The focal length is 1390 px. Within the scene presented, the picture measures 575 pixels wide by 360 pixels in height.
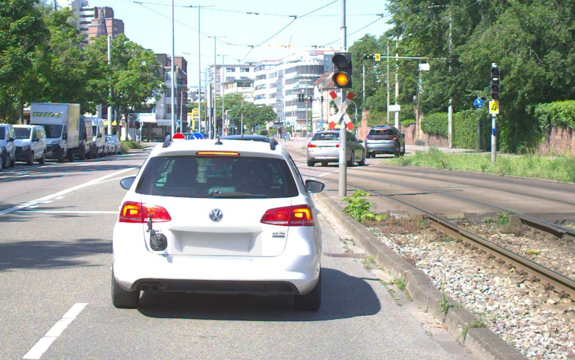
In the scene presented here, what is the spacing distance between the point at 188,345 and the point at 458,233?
1168 cm

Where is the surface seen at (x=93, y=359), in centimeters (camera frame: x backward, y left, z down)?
(-915, 127, 117)

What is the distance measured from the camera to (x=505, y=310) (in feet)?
38.8

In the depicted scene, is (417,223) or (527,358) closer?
(527,358)

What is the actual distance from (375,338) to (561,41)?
193 feet

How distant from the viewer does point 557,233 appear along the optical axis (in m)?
20.6

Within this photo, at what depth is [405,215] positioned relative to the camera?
23482 mm

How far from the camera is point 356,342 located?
34.0 ft

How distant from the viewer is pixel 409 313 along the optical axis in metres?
11.9

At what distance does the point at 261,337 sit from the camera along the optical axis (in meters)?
10.3

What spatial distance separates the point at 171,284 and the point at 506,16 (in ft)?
204

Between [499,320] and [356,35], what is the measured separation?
18.2 metres

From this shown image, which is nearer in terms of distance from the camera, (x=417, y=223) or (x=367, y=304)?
(x=367, y=304)

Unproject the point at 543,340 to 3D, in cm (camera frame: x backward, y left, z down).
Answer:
(-1022, -187, 116)

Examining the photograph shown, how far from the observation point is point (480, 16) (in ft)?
238

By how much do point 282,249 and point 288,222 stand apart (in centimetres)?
22

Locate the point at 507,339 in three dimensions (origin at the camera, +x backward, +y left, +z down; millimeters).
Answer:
(-9666, -1518, 1091)

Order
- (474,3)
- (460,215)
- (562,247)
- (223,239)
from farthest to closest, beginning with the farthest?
(474,3), (460,215), (562,247), (223,239)

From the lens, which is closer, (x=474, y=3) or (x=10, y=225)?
(x=10, y=225)

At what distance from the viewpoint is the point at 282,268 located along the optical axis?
10.7 meters

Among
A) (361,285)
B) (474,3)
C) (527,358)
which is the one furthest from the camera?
(474,3)

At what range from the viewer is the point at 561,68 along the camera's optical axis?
217 ft

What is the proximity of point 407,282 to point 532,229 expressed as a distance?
7.14m
